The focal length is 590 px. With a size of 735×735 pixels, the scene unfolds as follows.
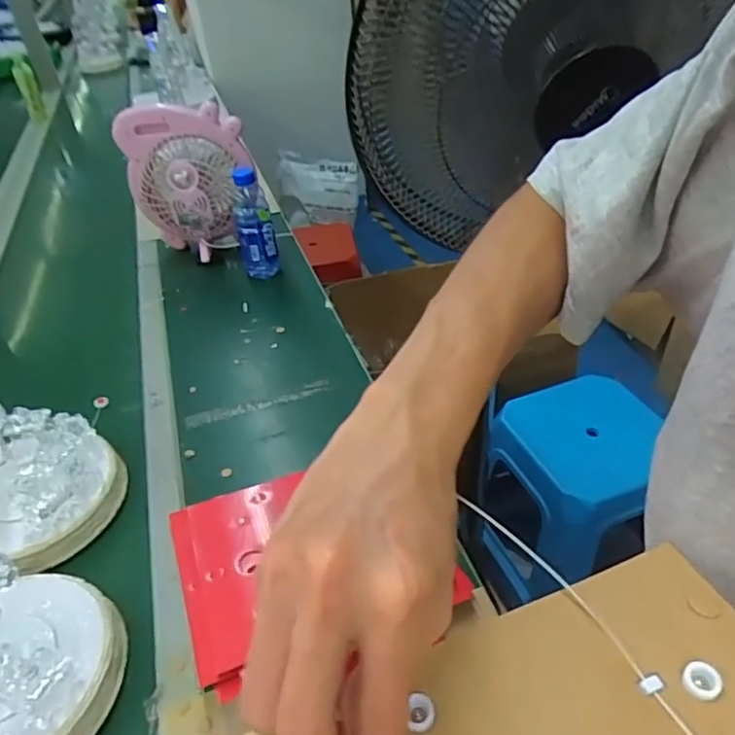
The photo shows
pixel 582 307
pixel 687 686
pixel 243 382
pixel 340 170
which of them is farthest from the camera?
pixel 340 170

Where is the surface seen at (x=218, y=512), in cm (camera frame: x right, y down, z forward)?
(-17.3, 16.8, 68.0)

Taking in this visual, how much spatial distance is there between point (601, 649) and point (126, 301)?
1894 millimetres

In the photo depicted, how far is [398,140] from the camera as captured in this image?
619 millimetres

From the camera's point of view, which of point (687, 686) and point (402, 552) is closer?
point (402, 552)

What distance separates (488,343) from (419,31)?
1.430ft

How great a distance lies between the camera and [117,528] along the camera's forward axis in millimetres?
736

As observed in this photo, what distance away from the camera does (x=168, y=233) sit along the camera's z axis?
4.233ft

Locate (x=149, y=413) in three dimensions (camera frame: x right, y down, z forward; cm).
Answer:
(-33.5, 7.1, 90.3)

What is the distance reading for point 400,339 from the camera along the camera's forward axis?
159.6cm

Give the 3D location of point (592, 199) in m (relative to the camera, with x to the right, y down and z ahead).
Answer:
(0.118, -0.088, 0.309)

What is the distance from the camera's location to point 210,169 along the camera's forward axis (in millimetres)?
1180

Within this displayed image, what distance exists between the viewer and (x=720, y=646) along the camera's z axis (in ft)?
0.78

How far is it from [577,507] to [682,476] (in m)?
0.83

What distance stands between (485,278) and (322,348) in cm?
69.3

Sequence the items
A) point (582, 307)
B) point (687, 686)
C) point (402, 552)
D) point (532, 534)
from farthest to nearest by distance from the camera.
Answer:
point (532, 534)
point (582, 307)
point (687, 686)
point (402, 552)

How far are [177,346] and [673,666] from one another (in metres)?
0.92

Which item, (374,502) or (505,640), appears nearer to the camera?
(374,502)

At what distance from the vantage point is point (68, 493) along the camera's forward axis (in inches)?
27.43

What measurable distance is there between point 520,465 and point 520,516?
0.27 m

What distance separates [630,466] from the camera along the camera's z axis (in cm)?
108.4

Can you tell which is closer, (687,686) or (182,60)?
(687,686)

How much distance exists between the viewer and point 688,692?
0.741 feet
